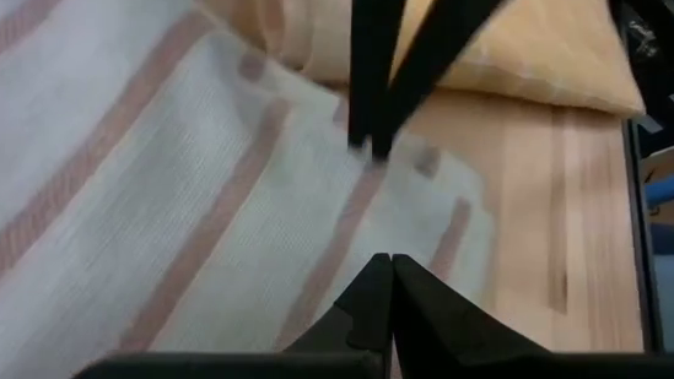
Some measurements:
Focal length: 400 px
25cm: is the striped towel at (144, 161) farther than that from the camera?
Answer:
no
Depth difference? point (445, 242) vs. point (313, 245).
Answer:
3.0cm
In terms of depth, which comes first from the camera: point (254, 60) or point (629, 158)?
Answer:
point (254, 60)
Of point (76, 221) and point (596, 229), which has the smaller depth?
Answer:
point (76, 221)
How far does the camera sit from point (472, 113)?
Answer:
19.5cm
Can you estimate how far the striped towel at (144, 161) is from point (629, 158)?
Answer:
29.6cm
